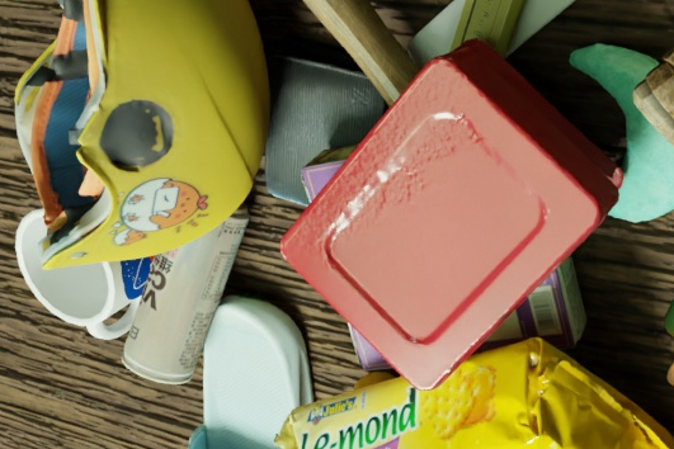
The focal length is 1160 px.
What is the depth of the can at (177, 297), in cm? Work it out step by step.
Endpoints: (241, 208), (178, 385)
Actual span ~ 13.4 cm
Apparent span = sqrt((241 - 178)**2 + (385 - 208)**2) = 188 px
Depth = focal length * actual span / apparent span = 1160 * 13.4 / 188 = 82.7 cm
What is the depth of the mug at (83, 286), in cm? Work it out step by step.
Endpoints: (15, 248), (138, 307)
Actual span ~ 10.1 cm
Apparent span = sqrt((138 - 15)**2 + (307 - 248)**2) = 136 px
Depth = focal length * actual span / apparent span = 1160 * 10.1 / 136 = 86.1 cm
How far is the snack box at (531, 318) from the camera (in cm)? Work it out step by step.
Endpoints: (301, 170), (579, 340)
Actual span ~ 20.3 cm
Apparent span = sqrt((579 - 301)**2 + (340 - 170)**2) = 326 px
Depth = focal length * actual span / apparent span = 1160 * 20.3 / 326 = 72.2 cm
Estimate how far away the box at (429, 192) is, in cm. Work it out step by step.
Endpoints: (551, 104), (345, 321)
Actual span ~ 16.6 cm
Apparent span = sqrt((551 - 345)**2 + (321 - 104)**2) = 299 px
Depth = focal length * actual span / apparent span = 1160 * 16.6 / 299 = 64.4 cm
